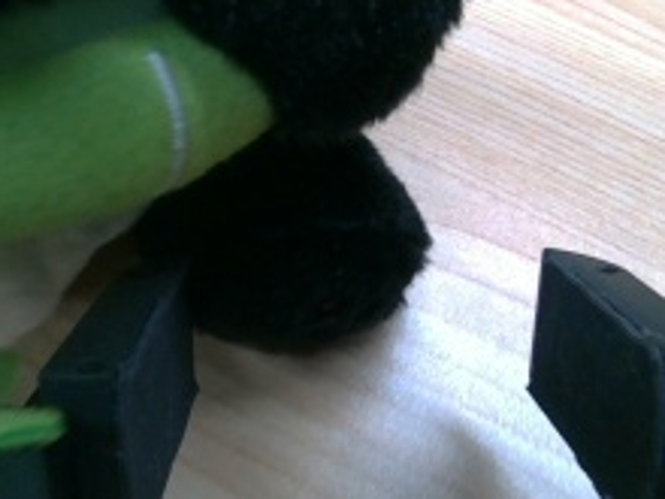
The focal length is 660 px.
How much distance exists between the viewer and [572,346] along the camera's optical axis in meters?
0.087

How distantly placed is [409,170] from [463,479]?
0.229ft

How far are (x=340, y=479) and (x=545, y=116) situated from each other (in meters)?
0.102

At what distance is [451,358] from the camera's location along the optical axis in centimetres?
13.0

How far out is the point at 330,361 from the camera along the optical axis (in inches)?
5.04

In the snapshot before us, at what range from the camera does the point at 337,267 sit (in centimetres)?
12.0

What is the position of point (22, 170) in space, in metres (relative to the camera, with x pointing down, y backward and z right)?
(-0.007, -0.060, -0.029)

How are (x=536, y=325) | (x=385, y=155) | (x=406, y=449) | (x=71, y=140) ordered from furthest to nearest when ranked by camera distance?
(x=385, y=155) > (x=406, y=449) > (x=536, y=325) > (x=71, y=140)

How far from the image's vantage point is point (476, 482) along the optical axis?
117mm

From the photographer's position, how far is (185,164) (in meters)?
0.072

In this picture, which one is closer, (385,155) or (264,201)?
(264,201)

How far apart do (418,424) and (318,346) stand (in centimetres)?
2.4

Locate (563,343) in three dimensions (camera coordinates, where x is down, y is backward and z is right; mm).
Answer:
(13, -90, 31)

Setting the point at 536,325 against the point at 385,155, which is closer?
the point at 536,325

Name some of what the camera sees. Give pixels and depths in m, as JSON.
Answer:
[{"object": "black paw", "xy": [291, 243], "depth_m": 0.118}]

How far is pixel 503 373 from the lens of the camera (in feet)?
0.421

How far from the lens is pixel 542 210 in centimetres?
14.9

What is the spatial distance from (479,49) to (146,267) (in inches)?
4.73
